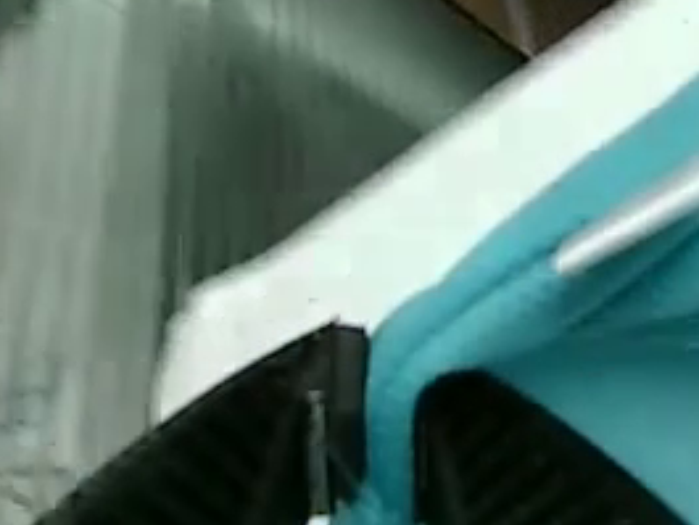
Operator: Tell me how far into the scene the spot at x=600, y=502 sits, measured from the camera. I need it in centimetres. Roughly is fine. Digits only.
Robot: 10
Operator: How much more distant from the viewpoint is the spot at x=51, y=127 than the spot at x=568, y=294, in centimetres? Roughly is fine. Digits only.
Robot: 85
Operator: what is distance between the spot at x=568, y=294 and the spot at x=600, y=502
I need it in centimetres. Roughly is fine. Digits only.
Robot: 3
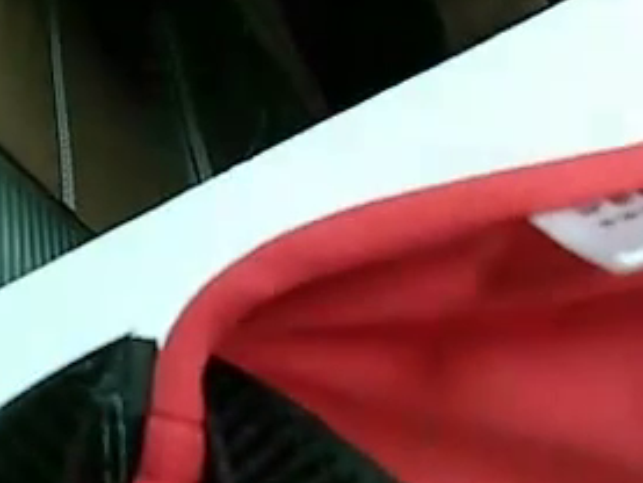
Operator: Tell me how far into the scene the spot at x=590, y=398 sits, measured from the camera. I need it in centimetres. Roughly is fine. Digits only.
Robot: 17
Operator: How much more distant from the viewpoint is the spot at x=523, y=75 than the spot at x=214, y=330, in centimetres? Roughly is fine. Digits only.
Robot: 42
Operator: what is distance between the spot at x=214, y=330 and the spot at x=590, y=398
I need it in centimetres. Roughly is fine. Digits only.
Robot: 7
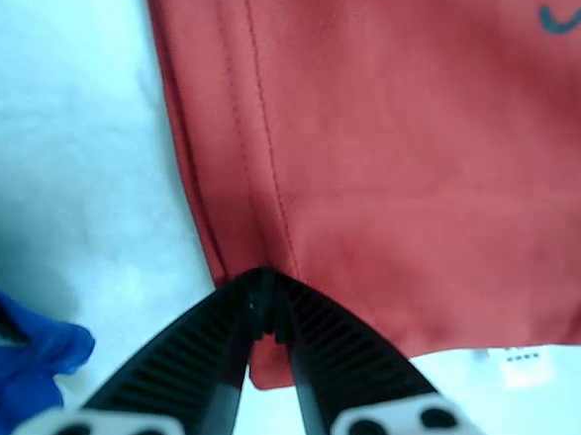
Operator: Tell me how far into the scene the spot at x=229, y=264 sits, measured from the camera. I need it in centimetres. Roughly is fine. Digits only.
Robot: 13
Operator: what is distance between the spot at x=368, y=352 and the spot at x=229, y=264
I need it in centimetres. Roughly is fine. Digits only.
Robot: 5
